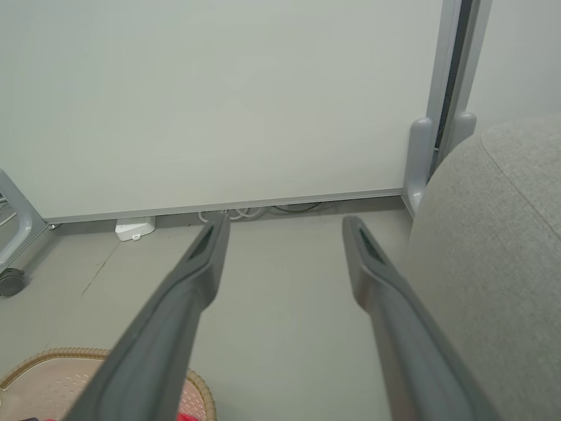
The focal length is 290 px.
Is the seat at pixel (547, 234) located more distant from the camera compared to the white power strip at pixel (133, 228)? Nope.
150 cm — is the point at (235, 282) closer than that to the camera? Yep.
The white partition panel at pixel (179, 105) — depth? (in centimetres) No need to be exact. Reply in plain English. The camera is 54 cm from the white partition panel at pixel (179, 105).
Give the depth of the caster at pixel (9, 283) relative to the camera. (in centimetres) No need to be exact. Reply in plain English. The depth is 65 cm.
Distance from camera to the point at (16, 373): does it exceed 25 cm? Yep.
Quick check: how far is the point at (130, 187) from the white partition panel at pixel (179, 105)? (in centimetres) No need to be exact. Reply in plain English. About 25 cm apart.
